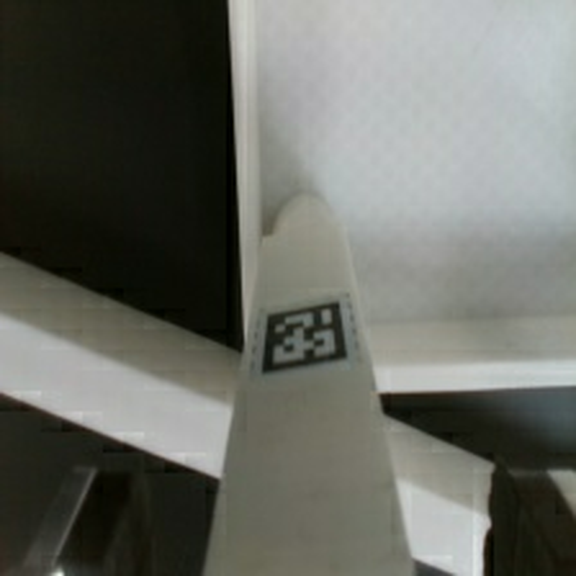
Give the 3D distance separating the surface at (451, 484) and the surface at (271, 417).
127 mm
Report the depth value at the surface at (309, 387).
89 mm
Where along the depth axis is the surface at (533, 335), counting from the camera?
184 mm
